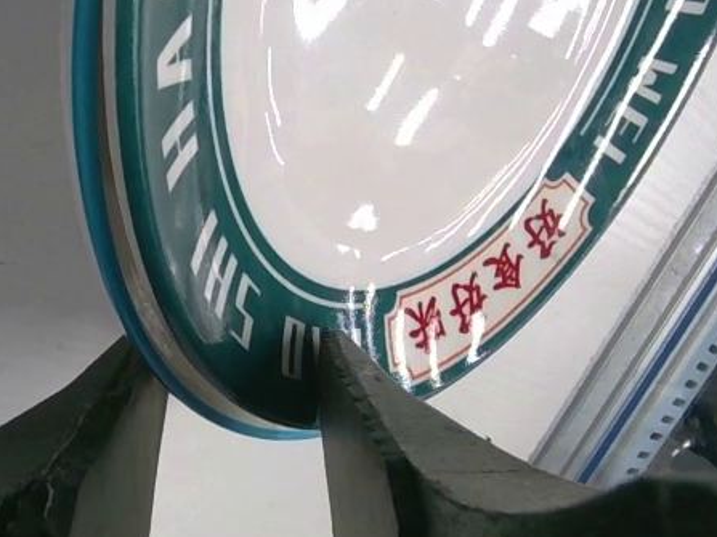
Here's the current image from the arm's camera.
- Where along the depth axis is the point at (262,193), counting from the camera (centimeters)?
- Maybe 14.5cm.
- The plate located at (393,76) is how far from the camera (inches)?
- The depth is 6.5in.
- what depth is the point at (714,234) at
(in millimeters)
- Maybe 339mm.
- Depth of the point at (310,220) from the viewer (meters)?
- That's 0.158m.
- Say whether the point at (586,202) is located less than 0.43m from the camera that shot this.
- yep
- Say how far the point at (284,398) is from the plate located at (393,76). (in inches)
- I'd say 3.1in.
